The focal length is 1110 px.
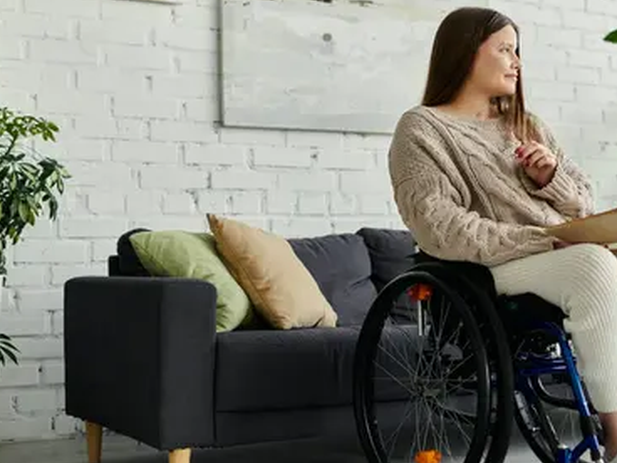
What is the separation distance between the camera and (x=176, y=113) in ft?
11.9

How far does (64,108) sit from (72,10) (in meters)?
0.30

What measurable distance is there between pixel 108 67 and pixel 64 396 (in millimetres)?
1029

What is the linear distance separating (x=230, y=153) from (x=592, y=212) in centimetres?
158

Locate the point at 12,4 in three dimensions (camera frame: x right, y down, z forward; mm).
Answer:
(-886, -681, 3416)

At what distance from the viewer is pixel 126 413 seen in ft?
8.86

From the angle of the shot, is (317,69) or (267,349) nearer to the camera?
(267,349)

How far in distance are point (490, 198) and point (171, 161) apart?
1538mm

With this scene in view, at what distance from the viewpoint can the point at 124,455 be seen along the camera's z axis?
3.24 meters

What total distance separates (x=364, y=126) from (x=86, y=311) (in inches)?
53.8

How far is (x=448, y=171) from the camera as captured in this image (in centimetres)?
233

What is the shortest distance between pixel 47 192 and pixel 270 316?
0.69 meters

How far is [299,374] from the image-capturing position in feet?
8.75

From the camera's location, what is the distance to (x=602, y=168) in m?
4.46

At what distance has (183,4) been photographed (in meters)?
3.66

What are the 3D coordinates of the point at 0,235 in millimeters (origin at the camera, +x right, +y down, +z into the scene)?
(-836, 12, 3089)

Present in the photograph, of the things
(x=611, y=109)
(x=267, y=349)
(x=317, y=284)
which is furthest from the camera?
(x=611, y=109)

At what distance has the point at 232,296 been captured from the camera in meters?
2.96

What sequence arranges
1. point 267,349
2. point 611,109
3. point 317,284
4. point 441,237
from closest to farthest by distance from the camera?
1. point 441,237
2. point 267,349
3. point 317,284
4. point 611,109

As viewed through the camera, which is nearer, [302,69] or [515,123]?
[515,123]

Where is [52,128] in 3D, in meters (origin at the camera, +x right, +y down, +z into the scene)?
(-0.71, -0.29, 3.15)

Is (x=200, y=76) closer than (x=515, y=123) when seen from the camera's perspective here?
No

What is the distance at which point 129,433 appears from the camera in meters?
2.68
